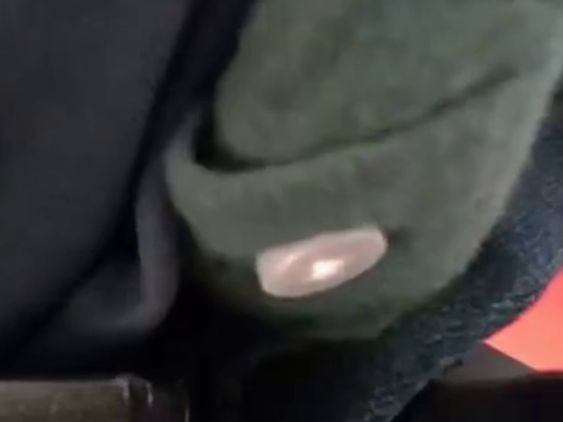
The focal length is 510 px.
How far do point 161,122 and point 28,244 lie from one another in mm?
22

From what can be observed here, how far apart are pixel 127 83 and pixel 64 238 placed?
0.068ft

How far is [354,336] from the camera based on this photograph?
0.220ft

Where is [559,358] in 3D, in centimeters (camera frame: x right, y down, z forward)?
(23.3, 12.4, 46.6)

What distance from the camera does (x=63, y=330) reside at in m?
0.064

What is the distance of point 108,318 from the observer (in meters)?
0.063

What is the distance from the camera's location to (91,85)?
0.054 meters

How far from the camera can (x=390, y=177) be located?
0.182 ft

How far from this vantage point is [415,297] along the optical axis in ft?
0.209

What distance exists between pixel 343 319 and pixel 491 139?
0.089 ft

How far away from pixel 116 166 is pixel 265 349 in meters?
0.029

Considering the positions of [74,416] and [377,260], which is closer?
[74,416]

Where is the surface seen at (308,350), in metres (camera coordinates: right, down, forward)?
(0.003, 0.018, 0.067)

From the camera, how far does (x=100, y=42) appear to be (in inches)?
2.07

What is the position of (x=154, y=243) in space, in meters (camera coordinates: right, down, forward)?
(-0.015, 0.004, 0.060)

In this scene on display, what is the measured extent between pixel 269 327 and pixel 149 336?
0.015 metres

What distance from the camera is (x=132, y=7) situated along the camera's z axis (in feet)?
0.169

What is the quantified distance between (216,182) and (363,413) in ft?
0.120

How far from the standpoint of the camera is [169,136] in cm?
5.9

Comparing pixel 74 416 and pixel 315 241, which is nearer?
pixel 74 416
